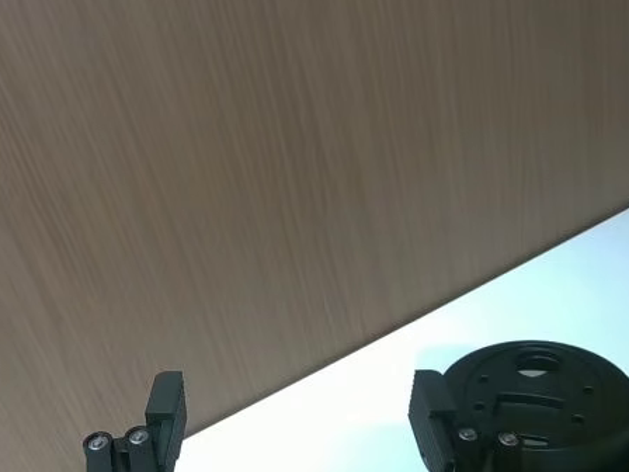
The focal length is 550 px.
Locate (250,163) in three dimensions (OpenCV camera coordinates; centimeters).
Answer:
(-4.4, -4.9, 37.7)

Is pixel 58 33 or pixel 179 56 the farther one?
pixel 179 56

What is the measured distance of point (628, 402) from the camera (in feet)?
0.660

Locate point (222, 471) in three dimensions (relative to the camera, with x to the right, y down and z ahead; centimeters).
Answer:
(-6.4, 16.4, 37.2)

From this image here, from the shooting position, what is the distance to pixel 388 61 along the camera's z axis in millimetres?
411

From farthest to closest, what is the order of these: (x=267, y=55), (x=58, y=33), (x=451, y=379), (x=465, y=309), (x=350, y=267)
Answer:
(x=465, y=309) > (x=350, y=267) > (x=267, y=55) > (x=58, y=33) > (x=451, y=379)

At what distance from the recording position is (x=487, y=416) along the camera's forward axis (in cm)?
20.8

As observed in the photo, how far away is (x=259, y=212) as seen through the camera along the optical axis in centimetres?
38.8

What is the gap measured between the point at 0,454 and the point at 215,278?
7.15 inches

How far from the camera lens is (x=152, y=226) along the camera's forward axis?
35.3 centimetres

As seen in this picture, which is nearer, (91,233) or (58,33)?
(58,33)

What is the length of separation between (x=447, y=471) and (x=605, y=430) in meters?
0.076

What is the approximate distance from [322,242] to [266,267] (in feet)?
0.159

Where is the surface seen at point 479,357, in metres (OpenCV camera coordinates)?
(0.072, 0.053, 0.242)

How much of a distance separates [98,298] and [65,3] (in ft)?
0.567

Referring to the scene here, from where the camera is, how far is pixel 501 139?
0.485 meters

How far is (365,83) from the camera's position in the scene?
406 millimetres

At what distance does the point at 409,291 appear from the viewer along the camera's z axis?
1.563ft

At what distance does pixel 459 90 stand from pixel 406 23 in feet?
0.238

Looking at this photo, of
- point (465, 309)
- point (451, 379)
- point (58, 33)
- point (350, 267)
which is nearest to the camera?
point (451, 379)

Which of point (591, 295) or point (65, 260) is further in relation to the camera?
point (591, 295)

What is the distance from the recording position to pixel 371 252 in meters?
0.446

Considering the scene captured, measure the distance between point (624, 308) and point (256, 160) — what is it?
0.993 ft
